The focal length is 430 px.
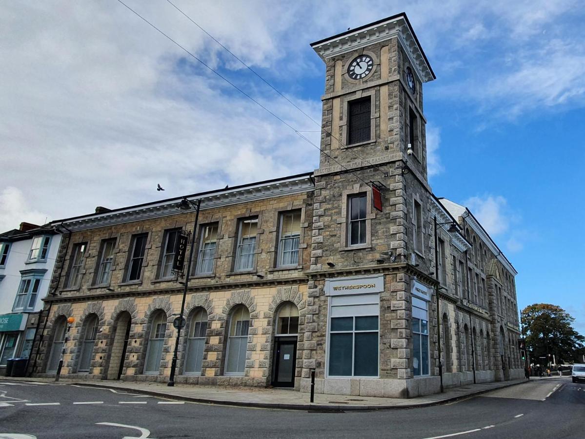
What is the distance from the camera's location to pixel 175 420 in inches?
377

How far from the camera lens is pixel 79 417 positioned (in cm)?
955

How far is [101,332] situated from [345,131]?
18448mm

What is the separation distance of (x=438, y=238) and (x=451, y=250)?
11.2 feet

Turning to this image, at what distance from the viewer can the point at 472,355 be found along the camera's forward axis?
3138 cm

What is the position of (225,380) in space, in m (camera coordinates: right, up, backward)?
(-3.25, -7.78, -20.61)

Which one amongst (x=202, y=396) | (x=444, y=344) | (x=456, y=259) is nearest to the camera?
(x=202, y=396)

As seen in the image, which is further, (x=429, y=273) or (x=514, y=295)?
(x=514, y=295)

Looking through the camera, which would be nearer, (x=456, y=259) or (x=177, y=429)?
(x=177, y=429)

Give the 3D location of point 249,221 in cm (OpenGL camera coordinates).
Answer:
(-243, -12, -2391)

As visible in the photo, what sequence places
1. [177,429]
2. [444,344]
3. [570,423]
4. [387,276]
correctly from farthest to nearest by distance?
1. [444,344]
2. [387,276]
3. [570,423]
4. [177,429]

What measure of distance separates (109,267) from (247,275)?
11.2 m

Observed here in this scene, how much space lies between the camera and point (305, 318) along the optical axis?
63.8 feet

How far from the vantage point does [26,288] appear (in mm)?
30219

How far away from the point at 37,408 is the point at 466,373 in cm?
2604

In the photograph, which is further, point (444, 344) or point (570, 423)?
point (444, 344)

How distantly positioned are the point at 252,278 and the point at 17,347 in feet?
60.6

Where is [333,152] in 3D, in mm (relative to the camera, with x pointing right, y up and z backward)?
(2038, 3336, -21250)

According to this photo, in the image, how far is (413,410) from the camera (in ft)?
43.2

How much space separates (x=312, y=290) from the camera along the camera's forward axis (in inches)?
758

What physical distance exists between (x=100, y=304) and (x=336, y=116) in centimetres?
1826

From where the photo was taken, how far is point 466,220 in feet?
115

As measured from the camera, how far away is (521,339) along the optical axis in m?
48.1
